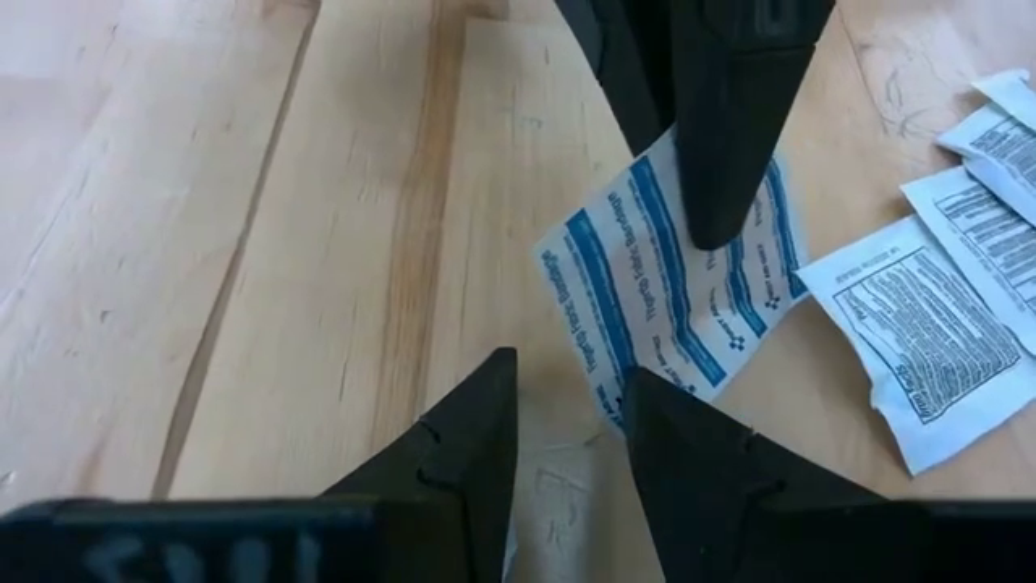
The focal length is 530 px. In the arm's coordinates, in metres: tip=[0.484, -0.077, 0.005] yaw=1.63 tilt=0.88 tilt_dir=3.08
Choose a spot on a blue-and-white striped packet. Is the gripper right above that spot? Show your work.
Blue-and-white striped packet: at (649, 284)
Spot straight below the gripper: (571, 387)
Offset right in the image ≈ 0.010 m
Offset up in the image ≈ 0.010 m
Image right, in the arm's axes = (cos(yaw), sin(yaw)) = (cos(1.63), sin(1.63)) = (-0.059, 0.998)
Image up, in the arm's axes = (-sin(yaw), cos(yaw)) = (-0.998, -0.059)
Move = offset right × image right + offset up × image up = 0.010 × (-0.059, 0.998) + 0.010 × (-0.998, -0.059) = (-0.011, 0.009) m
Target = tip + move = (0.484, -0.077) + (-0.011, 0.009) = (0.473, -0.068) m
Length of the move = √((-0.011)² + 0.009²) = 0.014 m
Lined up (within 0.02 m)? 0.014 < 0.02, so yes
